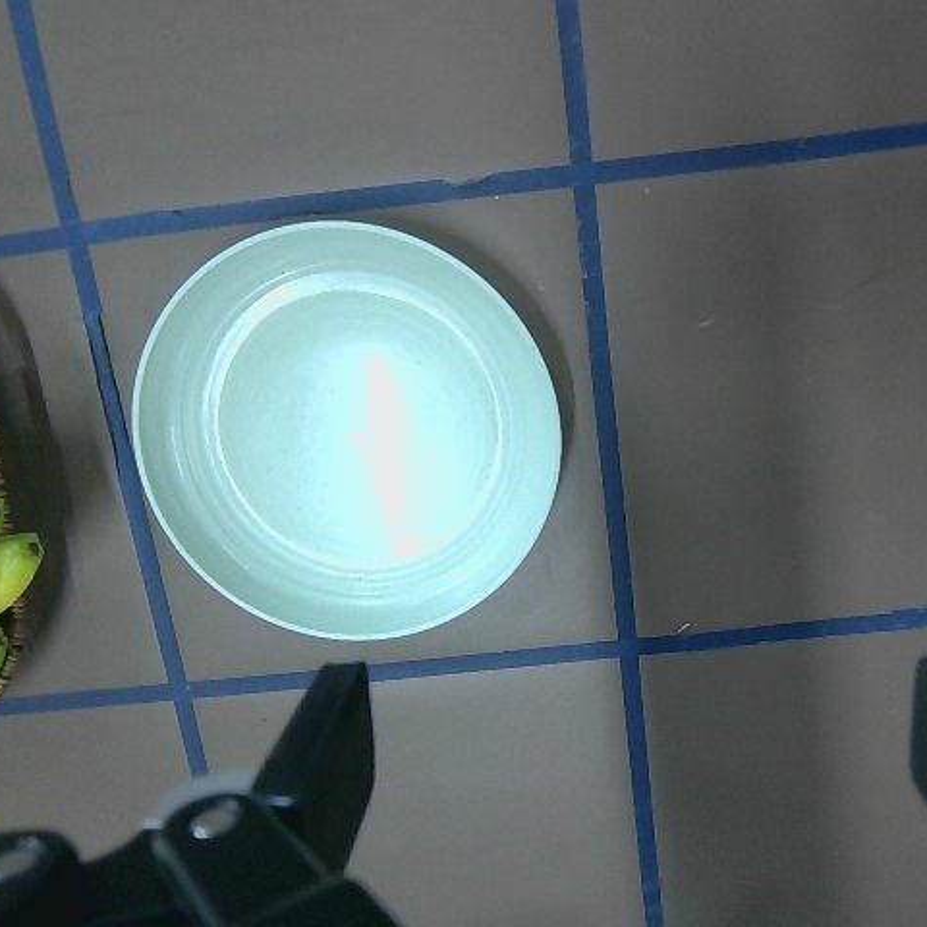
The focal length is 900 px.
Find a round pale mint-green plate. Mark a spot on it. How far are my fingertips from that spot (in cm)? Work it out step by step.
Where the fingertips would meet: at (640, 680), depth: about 15.9 cm
Round pale mint-green plate: at (348, 420), depth: about 43.4 cm
Ahead = object depth - fingertip depth = 43.4 - 15.9 = 27.5 cm
Right of the fingertips: about -12.1 cm
Down from the fingertips: about -5.8 cm
Distance = sqrt(ahead^2 + right^2 + down^2) = sqrt(27.5^2 + (-12.1)^2 + (-5.8)^2) = 30.6 cm
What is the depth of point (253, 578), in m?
0.443
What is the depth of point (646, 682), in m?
0.477
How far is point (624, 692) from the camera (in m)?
0.478
